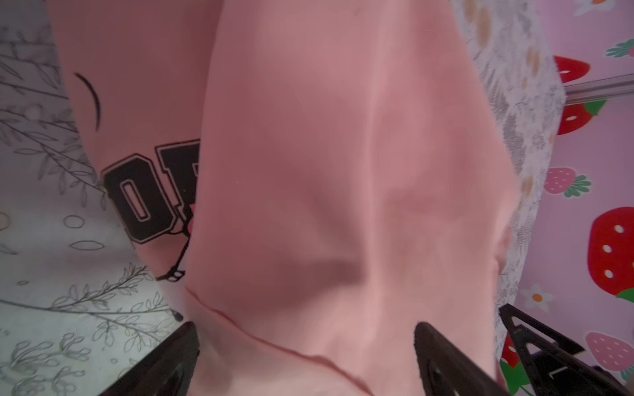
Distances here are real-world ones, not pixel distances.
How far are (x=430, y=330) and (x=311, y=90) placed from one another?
99 mm

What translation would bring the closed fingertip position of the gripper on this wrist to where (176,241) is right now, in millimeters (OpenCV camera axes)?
(-59, -37, 7)

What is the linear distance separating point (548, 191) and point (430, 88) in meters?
0.731

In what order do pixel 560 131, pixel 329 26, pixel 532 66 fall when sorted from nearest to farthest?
pixel 329 26 < pixel 532 66 < pixel 560 131

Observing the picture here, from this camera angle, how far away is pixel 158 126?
9.8cm

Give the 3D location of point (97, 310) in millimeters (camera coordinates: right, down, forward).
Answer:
(-102, 46, 107)

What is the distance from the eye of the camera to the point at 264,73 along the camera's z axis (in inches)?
3.30

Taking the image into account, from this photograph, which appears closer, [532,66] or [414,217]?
[414,217]

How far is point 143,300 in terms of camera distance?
117mm

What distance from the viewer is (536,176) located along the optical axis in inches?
19.35

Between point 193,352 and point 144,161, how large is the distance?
7.7cm

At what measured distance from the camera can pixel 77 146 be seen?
0.095 metres

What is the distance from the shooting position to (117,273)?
0.359 feet

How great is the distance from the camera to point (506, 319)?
0.300 meters

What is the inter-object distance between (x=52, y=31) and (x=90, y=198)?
0.061 meters

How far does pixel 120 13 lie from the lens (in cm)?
9.3

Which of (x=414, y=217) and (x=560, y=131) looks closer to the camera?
(x=414, y=217)

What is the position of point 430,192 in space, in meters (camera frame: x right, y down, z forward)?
(0.066, -0.008, 0.118)

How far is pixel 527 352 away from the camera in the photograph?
0.731 ft

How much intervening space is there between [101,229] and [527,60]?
563 mm

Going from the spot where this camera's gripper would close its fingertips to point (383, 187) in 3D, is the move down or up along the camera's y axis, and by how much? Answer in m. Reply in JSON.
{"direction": "up", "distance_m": 0.060}

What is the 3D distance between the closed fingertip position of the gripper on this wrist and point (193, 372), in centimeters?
4.3

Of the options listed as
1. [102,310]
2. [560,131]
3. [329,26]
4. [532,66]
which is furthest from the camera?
[560,131]

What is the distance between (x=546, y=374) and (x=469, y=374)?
0.272 metres

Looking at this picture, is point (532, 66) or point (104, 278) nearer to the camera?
point (104, 278)

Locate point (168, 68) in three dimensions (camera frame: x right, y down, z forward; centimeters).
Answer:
(-6.3, -5.9, 9.9)

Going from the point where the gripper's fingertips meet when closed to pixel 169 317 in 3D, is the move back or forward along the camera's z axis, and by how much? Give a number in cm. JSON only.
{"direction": "forward", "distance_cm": 3.2}
